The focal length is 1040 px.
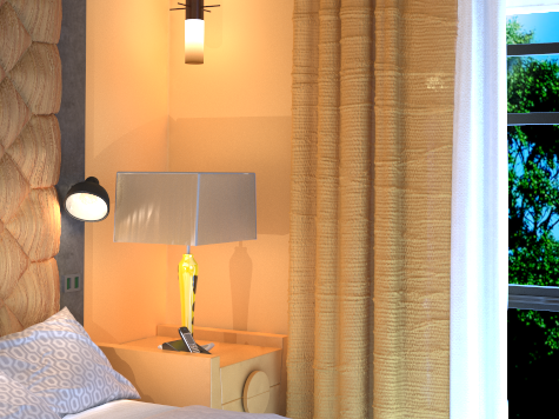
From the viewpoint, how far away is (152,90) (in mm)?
4977

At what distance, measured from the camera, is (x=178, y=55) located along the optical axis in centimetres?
506

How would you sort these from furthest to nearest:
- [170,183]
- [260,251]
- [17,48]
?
1. [260,251]
2. [170,183]
3. [17,48]

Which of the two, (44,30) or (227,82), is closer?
(44,30)

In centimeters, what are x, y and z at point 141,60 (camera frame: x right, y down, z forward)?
(-65, -70, 490)

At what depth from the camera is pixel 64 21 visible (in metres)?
4.32

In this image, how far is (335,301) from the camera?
4.49m

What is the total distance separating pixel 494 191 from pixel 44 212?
5.97 ft

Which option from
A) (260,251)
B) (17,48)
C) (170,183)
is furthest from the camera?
(260,251)

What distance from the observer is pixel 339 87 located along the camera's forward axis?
4.47 m

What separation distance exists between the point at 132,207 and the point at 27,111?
0.60 m

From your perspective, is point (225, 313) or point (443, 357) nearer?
point (443, 357)

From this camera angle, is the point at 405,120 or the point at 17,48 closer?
the point at 17,48

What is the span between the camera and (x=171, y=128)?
5094 mm

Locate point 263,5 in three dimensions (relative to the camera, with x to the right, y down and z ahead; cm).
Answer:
(-8, -95, 483)

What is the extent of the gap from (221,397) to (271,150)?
1195 millimetres

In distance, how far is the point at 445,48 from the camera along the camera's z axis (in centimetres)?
426

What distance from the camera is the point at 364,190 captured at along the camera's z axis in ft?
14.4

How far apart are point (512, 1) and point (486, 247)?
1.09m

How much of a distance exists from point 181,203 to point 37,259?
0.62 m

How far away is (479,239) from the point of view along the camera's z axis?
428 centimetres

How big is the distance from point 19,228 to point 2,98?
0.51 metres

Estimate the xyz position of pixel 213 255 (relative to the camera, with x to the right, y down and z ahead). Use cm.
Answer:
(-32, 22, 500)
